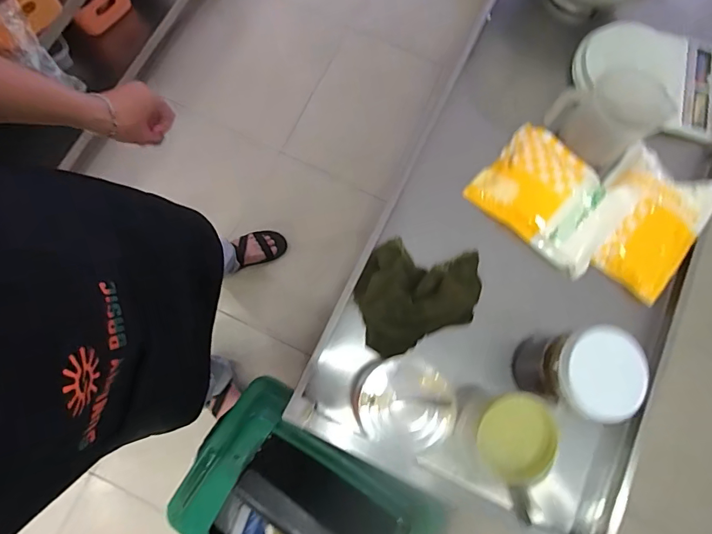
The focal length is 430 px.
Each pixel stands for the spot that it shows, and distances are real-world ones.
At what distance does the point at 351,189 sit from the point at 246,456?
108.8 centimetres

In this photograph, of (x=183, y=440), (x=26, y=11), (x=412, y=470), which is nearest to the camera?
(x=412, y=470)

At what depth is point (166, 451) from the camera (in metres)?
1.416

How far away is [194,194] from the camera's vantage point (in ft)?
5.147

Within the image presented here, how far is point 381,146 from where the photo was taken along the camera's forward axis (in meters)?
1.608

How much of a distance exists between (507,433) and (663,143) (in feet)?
1.756

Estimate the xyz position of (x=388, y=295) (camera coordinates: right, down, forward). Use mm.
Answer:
(41, 36, 539)

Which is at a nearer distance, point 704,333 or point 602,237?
point 602,237

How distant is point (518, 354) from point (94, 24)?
1.624 metres

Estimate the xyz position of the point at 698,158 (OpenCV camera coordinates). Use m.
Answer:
(0.511, -0.162, 0.647)

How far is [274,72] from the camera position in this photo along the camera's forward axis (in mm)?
1651

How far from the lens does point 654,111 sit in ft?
1.761

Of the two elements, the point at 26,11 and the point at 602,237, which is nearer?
the point at 602,237

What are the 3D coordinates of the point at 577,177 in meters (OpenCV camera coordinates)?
(0.296, -0.120, 0.580)

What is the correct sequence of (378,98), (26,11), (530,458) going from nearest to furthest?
(530,458)
(26,11)
(378,98)

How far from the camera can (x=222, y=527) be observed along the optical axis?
28.15 inches

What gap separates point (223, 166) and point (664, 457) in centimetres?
182.4

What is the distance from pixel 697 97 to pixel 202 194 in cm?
141.5

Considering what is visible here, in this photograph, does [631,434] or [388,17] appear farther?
[388,17]

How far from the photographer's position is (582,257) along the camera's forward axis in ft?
1.886

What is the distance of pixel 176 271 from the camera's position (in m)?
0.611

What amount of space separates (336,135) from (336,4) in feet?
1.746

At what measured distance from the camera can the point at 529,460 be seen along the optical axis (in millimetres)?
412
